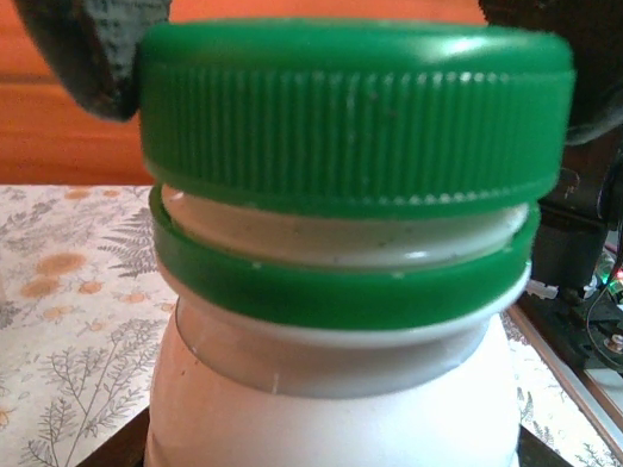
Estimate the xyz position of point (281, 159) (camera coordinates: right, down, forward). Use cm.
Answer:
(-0.3, -0.7, 4.6)

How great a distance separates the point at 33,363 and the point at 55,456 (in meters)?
0.08

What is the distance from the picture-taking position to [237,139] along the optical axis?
0.05 meters

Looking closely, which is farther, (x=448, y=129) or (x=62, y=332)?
(x=62, y=332)

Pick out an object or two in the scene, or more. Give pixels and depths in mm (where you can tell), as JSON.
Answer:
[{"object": "white bottle", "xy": [336, 437], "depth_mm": 54}, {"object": "dark green cap", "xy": [354, 110], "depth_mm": 44}, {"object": "green ring", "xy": [336, 280]}]

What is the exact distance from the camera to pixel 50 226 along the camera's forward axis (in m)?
0.48

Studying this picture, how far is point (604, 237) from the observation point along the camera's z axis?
0.35 m

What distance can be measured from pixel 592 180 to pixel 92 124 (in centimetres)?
56.3

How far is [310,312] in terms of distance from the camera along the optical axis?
51 mm

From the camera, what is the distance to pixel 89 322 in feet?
1.11

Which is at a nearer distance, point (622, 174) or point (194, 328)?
point (194, 328)

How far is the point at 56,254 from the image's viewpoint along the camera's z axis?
16.83 inches

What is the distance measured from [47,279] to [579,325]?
16.62 inches

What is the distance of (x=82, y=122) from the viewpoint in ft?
1.96

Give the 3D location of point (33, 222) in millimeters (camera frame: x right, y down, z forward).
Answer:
(-294, -12, 490)

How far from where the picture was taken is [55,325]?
0.33 meters

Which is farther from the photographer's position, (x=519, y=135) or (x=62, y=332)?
(x=62, y=332)

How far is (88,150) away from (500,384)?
64.7 centimetres
